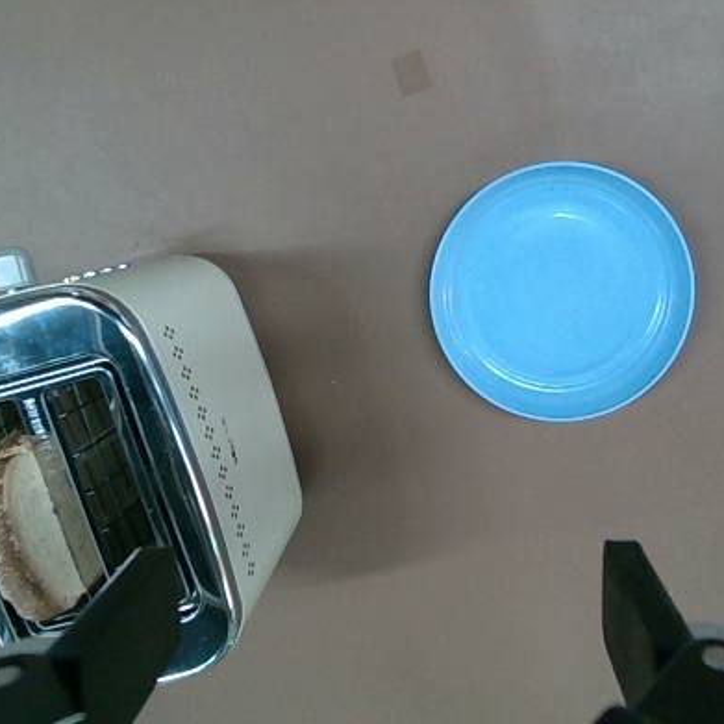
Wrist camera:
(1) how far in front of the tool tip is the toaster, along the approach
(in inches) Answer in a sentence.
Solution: The along-axis distance from the fingertips to the toaster works out to 9.3 inches.
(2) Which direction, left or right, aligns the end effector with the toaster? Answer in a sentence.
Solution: Aligning the TCP with the toaster requires a shift to the left.
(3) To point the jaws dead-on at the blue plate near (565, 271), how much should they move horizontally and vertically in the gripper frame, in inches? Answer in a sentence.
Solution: The sideways and vertical offset from the gripper's axis to the blue plate near (565, 271) is 4.2 inches right and 1.6 inches up.
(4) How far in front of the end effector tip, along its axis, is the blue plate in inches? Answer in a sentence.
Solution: Depth-wise, along the approach, the blue plate lies in front of the fingers by 15.6 inches.
